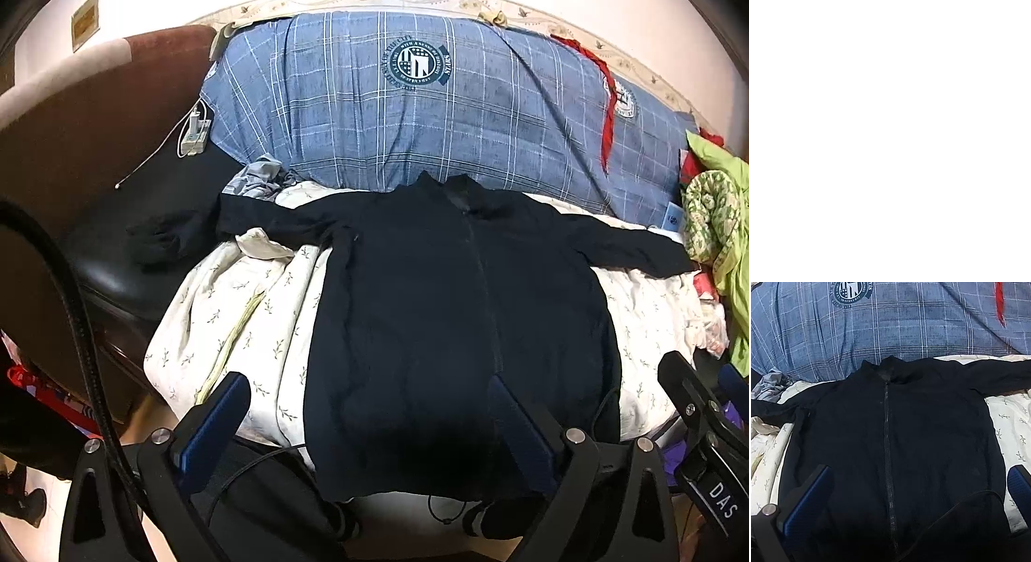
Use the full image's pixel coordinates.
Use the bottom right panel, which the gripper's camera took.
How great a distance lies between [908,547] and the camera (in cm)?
29.6

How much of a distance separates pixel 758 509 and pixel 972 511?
43.3cm

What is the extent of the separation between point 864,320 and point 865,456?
473mm

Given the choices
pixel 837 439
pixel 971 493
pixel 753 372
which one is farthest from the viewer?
pixel 753 372

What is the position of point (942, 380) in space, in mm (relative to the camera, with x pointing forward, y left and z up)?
(541, -139, 115)

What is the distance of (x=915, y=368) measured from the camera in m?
0.60

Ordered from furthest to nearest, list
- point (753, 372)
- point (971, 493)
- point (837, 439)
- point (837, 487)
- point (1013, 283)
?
point (753, 372), point (1013, 283), point (837, 439), point (837, 487), point (971, 493)

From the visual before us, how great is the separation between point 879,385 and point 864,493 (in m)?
0.33

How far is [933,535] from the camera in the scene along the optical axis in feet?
0.96

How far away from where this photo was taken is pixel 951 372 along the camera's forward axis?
0.54 m

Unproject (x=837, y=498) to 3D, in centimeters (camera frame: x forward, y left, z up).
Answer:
(35.8, 10.4, -14.3)

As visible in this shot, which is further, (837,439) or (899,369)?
(899,369)

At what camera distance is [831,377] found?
28.37 inches

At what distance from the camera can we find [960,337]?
0.62m

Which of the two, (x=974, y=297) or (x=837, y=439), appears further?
(x=974, y=297)

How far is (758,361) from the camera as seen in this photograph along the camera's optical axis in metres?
0.70

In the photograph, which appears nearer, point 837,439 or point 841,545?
point 841,545

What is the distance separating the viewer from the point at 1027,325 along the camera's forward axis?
57.5cm

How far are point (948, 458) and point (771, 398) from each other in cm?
61.5

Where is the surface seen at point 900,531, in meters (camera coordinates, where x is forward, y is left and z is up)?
(0.309, -0.010, -0.183)

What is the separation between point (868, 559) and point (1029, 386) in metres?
0.57

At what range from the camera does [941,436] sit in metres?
0.40

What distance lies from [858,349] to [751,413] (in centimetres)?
41.0
